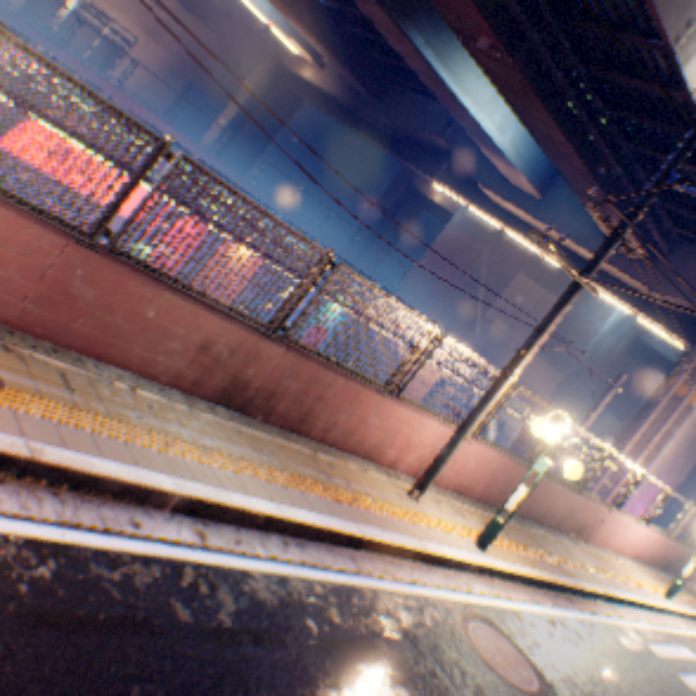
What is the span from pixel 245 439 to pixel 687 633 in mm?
14606

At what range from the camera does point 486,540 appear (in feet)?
38.1

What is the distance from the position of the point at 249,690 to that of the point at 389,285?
39018mm

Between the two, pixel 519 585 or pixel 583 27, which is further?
pixel 583 27

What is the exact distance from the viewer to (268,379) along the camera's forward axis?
31.3 feet

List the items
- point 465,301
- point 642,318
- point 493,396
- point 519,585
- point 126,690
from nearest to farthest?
point 126,690 < point 493,396 < point 519,585 < point 642,318 < point 465,301

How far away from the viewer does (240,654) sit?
19.2 feet

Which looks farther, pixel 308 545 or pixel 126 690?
pixel 308 545

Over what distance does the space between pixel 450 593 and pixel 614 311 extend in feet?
95.2

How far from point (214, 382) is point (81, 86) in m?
3.74

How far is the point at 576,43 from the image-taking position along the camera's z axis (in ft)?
56.3

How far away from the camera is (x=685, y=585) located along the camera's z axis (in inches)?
948

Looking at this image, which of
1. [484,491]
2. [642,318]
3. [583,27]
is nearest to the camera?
[484,491]

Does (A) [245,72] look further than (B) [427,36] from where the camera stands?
Yes

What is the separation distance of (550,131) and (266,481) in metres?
14.5

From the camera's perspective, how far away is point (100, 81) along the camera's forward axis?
29375mm

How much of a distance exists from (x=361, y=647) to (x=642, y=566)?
666 inches

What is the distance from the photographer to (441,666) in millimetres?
7836

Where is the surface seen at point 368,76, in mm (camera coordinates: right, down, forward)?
(1090, -12716, 34397)

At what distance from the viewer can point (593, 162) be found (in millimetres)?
20005

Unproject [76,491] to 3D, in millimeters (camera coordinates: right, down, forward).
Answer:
(-2014, 1056, 6255)

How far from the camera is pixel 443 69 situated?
73.5 ft

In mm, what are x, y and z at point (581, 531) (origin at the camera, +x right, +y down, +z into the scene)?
(5638, 4296, 17903)
